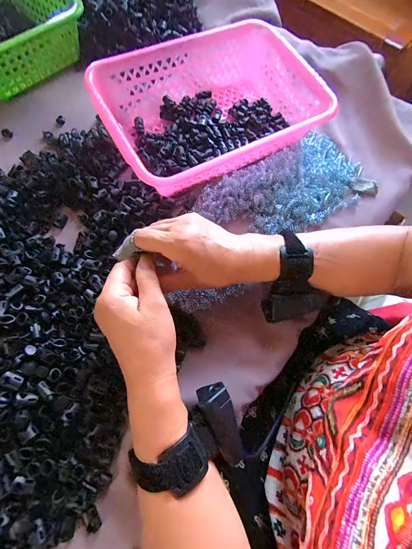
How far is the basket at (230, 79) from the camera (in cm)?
39.4
